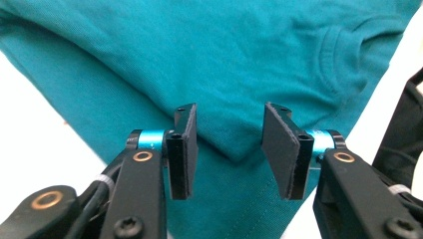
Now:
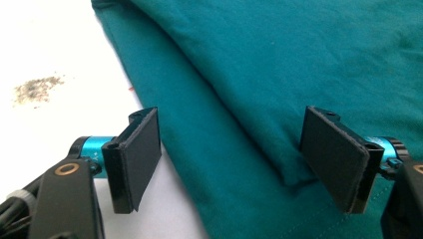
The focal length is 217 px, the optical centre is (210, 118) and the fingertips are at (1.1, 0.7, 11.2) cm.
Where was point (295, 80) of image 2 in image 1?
[217, 79]
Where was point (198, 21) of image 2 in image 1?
[116, 34]
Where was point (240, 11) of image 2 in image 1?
[155, 17]
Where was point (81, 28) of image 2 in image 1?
out of view
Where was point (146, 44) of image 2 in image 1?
[66, 69]
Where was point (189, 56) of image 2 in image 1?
[118, 73]
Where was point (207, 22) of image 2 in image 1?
[125, 34]
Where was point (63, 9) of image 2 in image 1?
out of view
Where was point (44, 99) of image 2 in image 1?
out of view
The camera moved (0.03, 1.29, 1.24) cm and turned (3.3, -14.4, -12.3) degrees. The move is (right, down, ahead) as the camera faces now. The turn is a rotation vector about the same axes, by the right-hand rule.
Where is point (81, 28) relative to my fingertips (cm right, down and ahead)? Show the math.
Match in image 1: out of view, so can't triangulate
Estimated depth: about 15.6 cm
Right of the camera: about -9.4 cm
Down from the camera: about -6.6 cm
From the fingertips = (right, down, depth) - fingertips = (-9.4, -6.6, 15.6) - (1.1, 0.7, 11.2) = (-10.5, -7.3, 4.4) cm
Would the fingertips close on that exact spot? no
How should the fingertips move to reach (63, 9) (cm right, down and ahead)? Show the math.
Match in image 1: out of view, so can't triangulate
Estimated depth: about 17.0 cm
Right of the camera: about -11.7 cm
Down from the camera: about -8.7 cm
From the fingertips = (right, down, depth) - fingertips = (-11.7, -8.7, 17.0) - (1.1, 0.7, 11.2) = (-12.8, -9.4, 5.8) cm
Would the fingertips close on that exact spot? no
